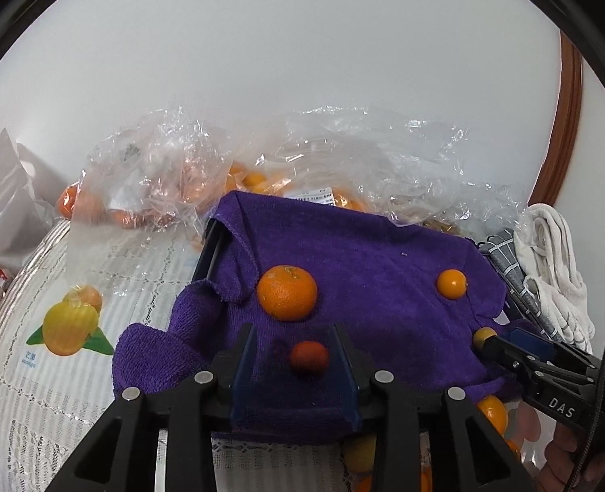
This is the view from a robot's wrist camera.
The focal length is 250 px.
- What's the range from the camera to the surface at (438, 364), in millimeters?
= 159
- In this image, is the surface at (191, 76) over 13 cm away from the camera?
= yes
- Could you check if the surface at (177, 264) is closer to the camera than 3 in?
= no
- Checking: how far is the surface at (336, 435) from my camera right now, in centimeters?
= 9.5
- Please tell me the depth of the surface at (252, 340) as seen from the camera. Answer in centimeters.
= 10.3
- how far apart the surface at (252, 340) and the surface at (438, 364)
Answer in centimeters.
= 15.1
